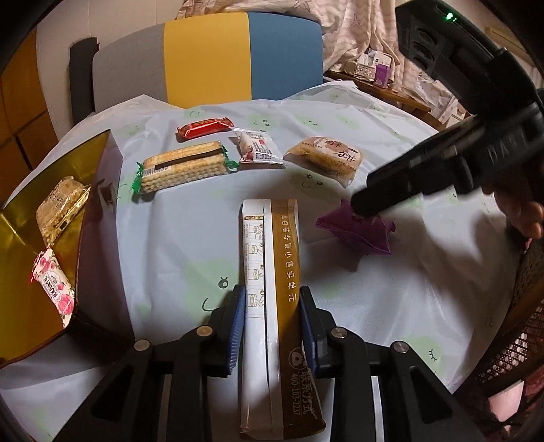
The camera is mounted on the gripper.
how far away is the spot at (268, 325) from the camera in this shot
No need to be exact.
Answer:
11 cm
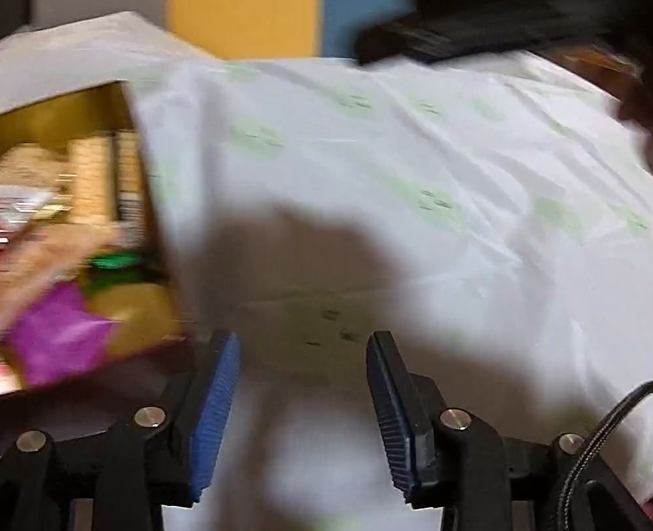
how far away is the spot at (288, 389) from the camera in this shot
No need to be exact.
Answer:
18 cm
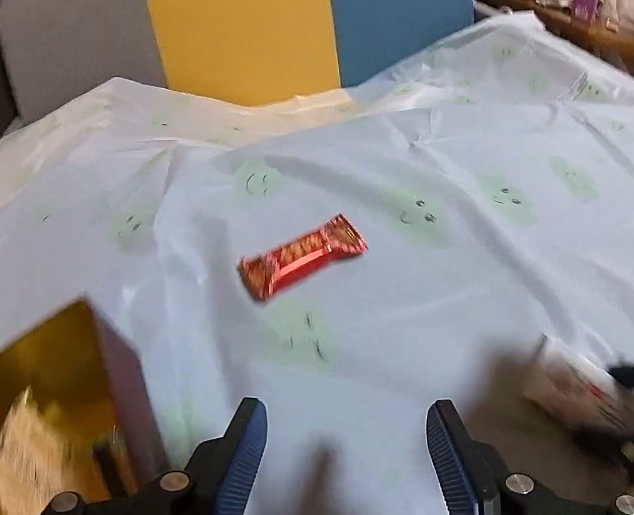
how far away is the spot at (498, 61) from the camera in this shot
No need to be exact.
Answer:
67 cm
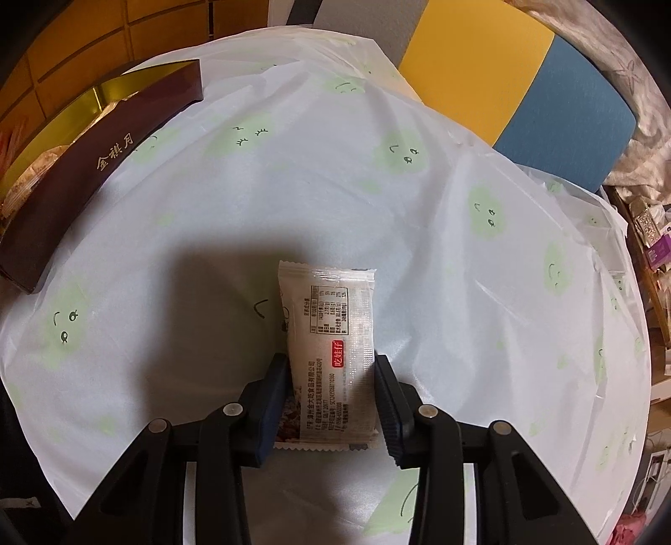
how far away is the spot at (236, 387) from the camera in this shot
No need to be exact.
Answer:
11 cm
